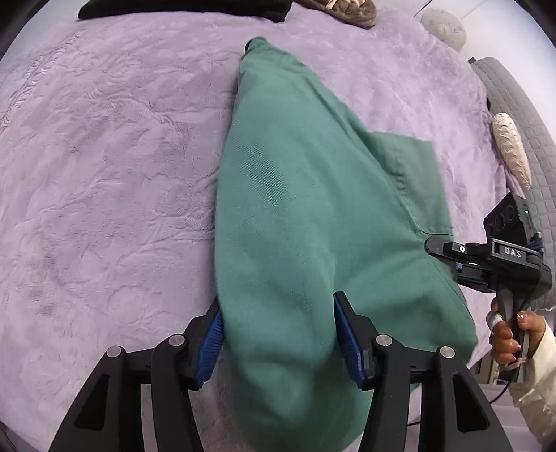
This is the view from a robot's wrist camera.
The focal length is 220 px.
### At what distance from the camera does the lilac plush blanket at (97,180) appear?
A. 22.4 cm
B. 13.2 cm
B.

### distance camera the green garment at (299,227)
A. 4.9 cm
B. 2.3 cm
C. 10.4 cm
C.

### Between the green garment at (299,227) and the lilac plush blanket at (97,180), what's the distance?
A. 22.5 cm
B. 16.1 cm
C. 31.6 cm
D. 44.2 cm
B.

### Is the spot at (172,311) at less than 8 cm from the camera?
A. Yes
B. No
B.

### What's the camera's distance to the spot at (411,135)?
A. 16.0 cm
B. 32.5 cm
B.

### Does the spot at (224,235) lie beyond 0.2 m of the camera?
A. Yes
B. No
B.

